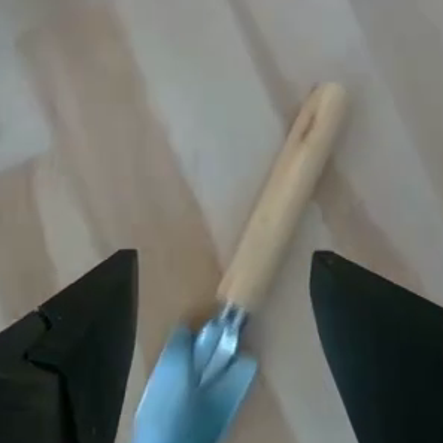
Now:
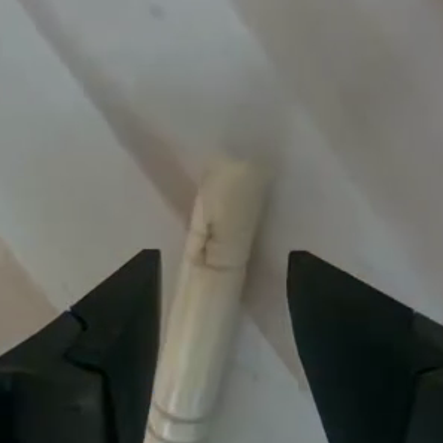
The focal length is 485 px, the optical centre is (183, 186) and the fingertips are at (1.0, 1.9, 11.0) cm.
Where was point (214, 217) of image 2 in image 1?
[314, 118]
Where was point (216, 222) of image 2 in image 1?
[315, 122]
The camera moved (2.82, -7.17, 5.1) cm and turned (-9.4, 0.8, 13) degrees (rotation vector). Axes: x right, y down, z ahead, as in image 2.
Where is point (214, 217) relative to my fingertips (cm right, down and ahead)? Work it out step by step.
Match in image 1: (314, 118)
Lens distortion: small
Without the rotation = (314, 118) rotated by (9.4, -0.8, -13) degrees = (284, 7)
Shift in y = 7 - 217 = -210 px
Pixels from centre = 7 - 186 = -179 px
Depth = (focal length × move down - pixels from centre × move ahead) / shift = (485 × (-7.17) - (-179) × 5.1) / (-210) = (-3477.45 - (-912.9)) / (-210) = -2564.55 / (-210) = 12.2 cm
Right of the camera = (x - centre x) × depth / focal length = (214 - 183) × 12.2 / 485 = 0.8 cm
Down from the camera = (y - centre y) × depth / focal length = (217 - 186) × 12.2 / 485 = 0.8 cm
Offset = (right, down, depth) - fingertips = (0.8, 0.8, 12.2) - (1.0, 1.9, 11.0) = (-0.2, -1.1, 1.2) cm
Between the fingers? no
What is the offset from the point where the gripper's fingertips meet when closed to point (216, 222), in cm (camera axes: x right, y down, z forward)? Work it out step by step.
Match in image 1: (315, 122)
Lens distortion: small
Without the rotation = (315, 122) rotated by (9.4, -0.8, -13) degrees = (285, 11)
Shift in y = 11 - 222 = -211 px
Pixels from centre = 11 - 186 = -175 px
Depth = (focal length × move down - pixels from centre × move ahead) / shift = (485 × (-7.17) - (-175) × 5.1) / (-211) = (-3477.45 - (-892.5)) / (-211) = -2584.95 / (-211) = 12.3 cm
Right of the camera = (x - centre x) × depth / focal length = (216 - 183) × 12.3 / 485 = 0.8 cm
Down from the camera = (y - centre y) × depth / focal length = (222 - 186) × 12.3 / 485 = 0.9 cm
Offset = (right, down, depth) - fingertips = (0.8, 0.9, 12.3) - (1.0, 1.9, 11.0) = (-0.2, -1.0, 1.3) cm
Between the fingers? no
